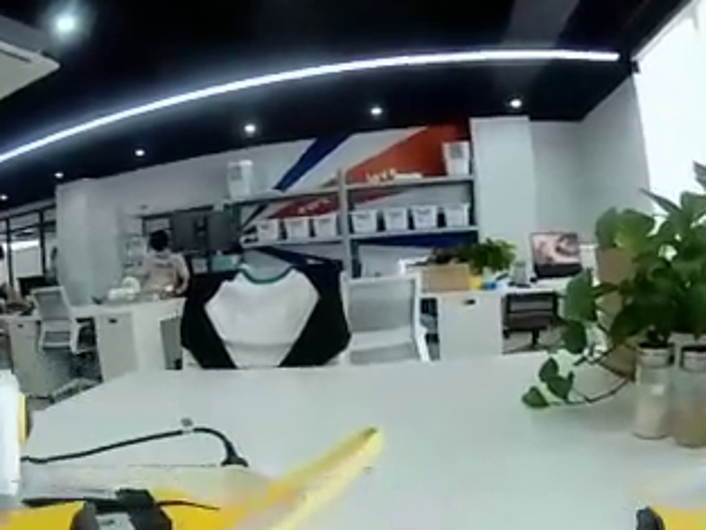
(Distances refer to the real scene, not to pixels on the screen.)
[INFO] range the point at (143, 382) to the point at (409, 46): 3.40 m
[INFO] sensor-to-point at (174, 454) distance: 0.62 m
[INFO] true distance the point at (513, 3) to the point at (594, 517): 3.41 m
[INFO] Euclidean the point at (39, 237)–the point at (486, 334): 5.39 m
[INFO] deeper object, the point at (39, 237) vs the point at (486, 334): the point at (39, 237)
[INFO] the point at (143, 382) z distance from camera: 1.08 m
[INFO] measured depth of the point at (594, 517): 0.38 m
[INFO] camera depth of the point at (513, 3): 2.88 m
